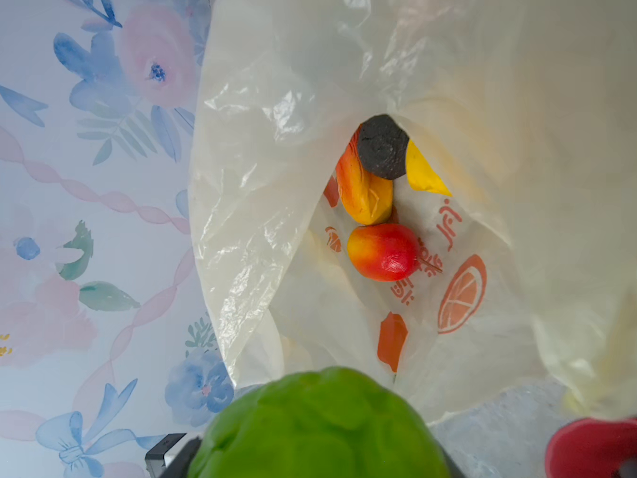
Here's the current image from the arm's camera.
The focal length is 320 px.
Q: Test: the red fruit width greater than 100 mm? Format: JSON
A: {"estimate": false}
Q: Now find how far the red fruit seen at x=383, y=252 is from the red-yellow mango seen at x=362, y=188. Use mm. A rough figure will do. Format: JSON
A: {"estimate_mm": 56}
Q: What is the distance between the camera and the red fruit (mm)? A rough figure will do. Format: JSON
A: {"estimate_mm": 285}
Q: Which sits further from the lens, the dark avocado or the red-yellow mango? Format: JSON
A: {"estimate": "red-yellow mango"}
